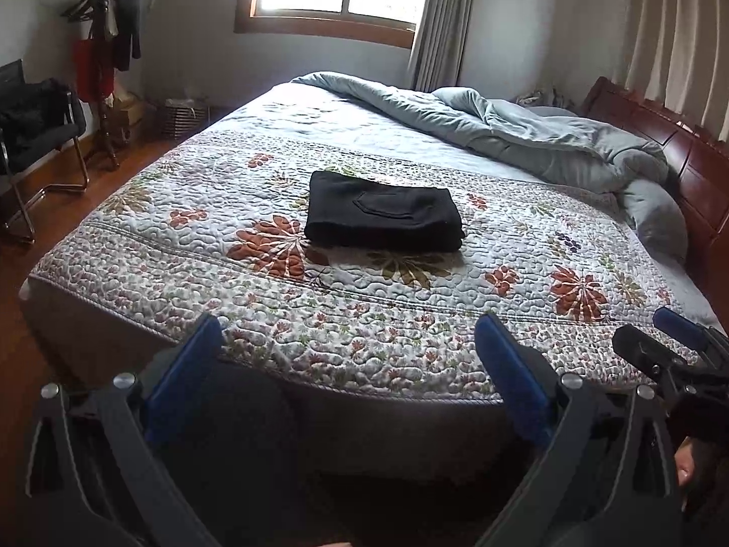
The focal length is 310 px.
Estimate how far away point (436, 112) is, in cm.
129.1
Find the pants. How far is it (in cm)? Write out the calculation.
Pixel: (384, 219)
Edges: (308, 207), (462, 224)
Size in pixels = √((462 - 308)² + (224 - 207)²) = 155 px
Real size ≈ 28.9 cm
Distance = focal length × real size / size in pixels = 310 × 28.9 / 155 = 57.8 cm
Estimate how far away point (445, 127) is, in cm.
125.0
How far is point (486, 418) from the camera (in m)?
0.338
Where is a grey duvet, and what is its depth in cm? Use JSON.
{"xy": [548, 138], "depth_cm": 100.6}
